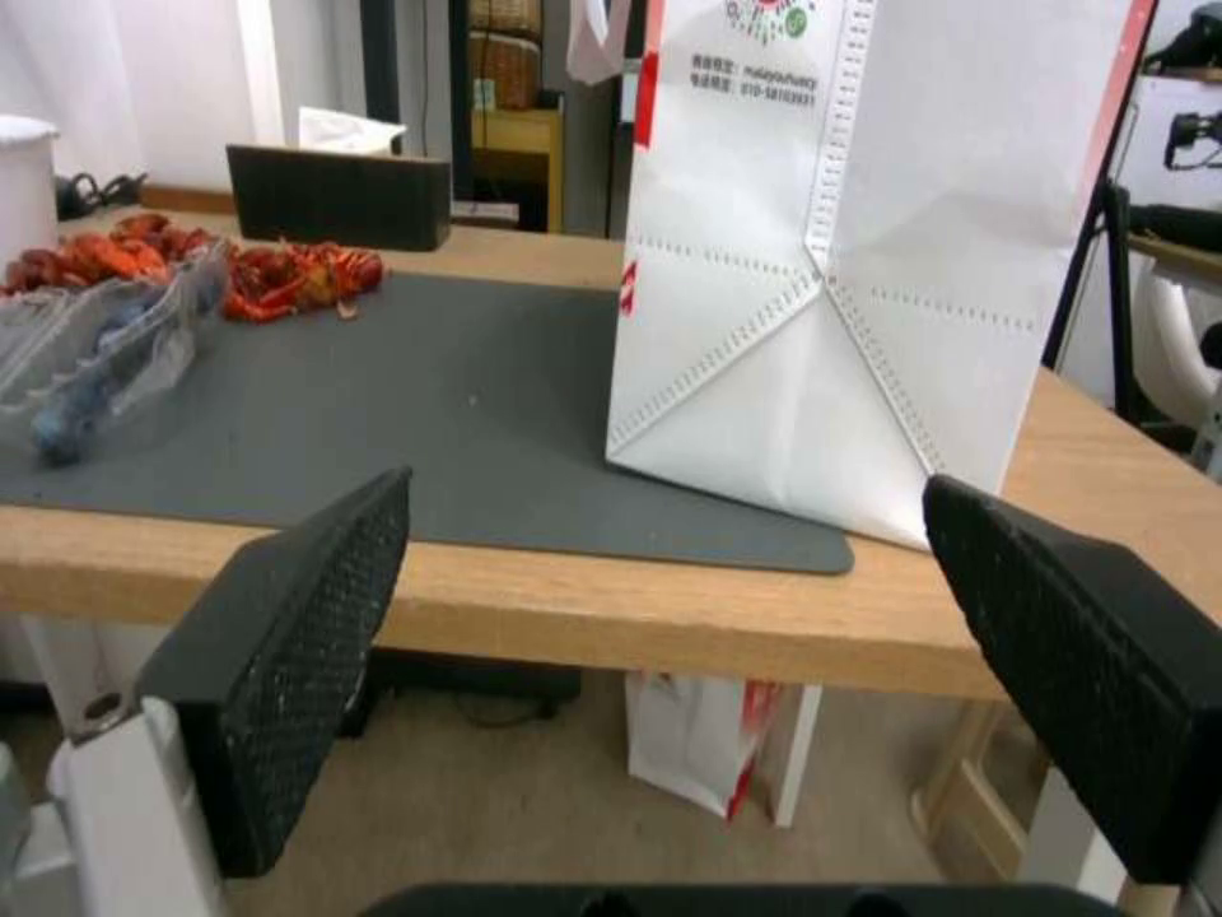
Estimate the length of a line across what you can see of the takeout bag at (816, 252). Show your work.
Actual span ≈ 19.8 cm
Edge pixels: (626, 235), (1064, 275)
Apparent span = √((1064 − 626)² + (275 − 235)²) = 440 px
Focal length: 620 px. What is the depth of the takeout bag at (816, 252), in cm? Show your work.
Depth = focal length × actual span / apparent span = 620 × 19.8 / 440 = 27.9 cm
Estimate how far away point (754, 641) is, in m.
0.267
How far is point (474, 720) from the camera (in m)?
1.241
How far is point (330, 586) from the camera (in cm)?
8.7
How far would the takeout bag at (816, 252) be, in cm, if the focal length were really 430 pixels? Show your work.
Depth = focal length × actual span / apparent span = 430 × 19.8 / 440 = 19.4 cm
